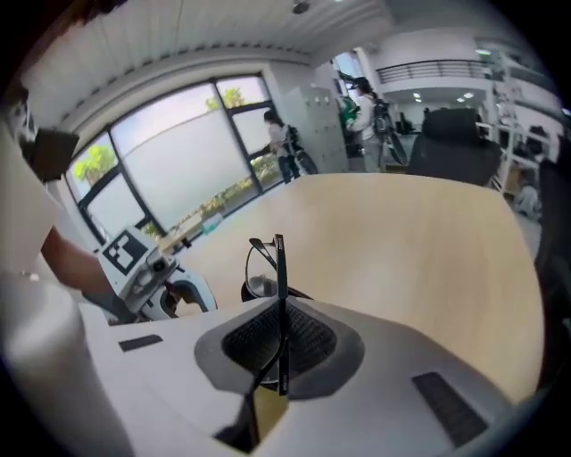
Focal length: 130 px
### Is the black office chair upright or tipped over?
The chair is upright.

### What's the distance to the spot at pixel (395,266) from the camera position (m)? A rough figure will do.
About 0.2 m.

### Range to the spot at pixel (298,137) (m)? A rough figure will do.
About 2.0 m.

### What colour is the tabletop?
Light wood, pale tan

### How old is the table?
Can't tell from the photo

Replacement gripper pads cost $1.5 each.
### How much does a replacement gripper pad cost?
Each replacement gripper pad costs $1.5.

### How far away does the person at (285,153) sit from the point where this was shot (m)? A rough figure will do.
About 2.1 m.

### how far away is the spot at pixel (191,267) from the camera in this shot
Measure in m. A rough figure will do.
About 0.5 m.

